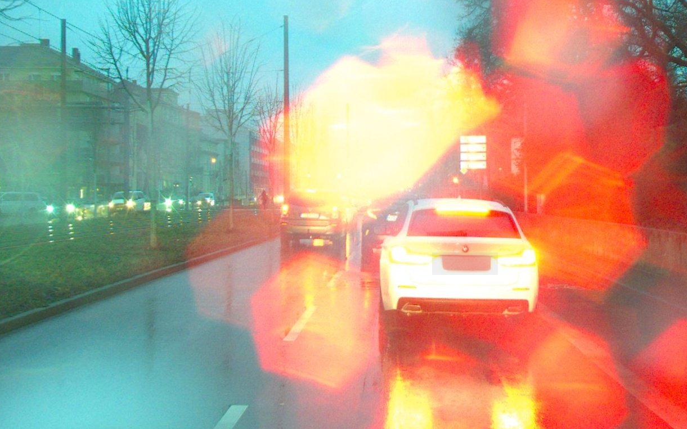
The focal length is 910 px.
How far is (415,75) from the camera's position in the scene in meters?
62.5

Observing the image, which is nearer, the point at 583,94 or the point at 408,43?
the point at 583,94

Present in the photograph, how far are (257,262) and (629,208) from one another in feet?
34.1

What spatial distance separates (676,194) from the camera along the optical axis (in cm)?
2102

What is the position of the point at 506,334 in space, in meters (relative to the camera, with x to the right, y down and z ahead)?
(1.73, 1.22, 9.58)

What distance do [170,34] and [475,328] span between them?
14.5 m

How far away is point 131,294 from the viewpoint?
540 inches

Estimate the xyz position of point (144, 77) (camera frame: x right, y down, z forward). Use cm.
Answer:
(-458, -304, 2145)

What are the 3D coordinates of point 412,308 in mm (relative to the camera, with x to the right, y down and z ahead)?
(736, 964, 9728)

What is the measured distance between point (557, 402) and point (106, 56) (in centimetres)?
1513

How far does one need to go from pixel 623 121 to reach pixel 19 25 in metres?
17.0

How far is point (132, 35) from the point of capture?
2121cm

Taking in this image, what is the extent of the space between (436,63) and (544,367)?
54076 millimetres

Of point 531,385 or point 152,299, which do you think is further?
point 152,299

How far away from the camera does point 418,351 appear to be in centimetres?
959

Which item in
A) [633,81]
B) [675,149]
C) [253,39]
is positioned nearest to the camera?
[675,149]

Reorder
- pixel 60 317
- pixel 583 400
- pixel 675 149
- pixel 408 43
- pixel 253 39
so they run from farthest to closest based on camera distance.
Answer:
pixel 408 43 → pixel 253 39 → pixel 675 149 → pixel 60 317 → pixel 583 400

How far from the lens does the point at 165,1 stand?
21.4 m

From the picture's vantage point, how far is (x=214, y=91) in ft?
104

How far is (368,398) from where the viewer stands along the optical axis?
9.60 meters

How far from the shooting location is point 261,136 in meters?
41.2

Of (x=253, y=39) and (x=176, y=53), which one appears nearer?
(x=176, y=53)

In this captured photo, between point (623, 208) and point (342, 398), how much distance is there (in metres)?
17.2
